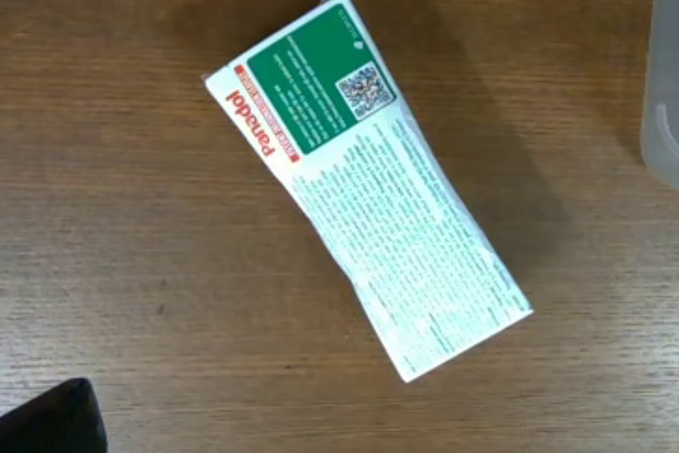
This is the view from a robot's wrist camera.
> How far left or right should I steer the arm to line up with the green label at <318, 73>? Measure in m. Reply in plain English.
The arm's lateral step to align the jaws with the green label at <318, 73> is 0.025 m left.
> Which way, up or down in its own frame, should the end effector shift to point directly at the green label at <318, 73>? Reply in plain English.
In the gripper's frame, the vertical direction toward the green label at <318, 73> is up.
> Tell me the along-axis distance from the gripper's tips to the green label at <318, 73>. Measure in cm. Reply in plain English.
Along where the gripper points, the separation between its tips and the green label at <318, 73> is 11.2 cm.
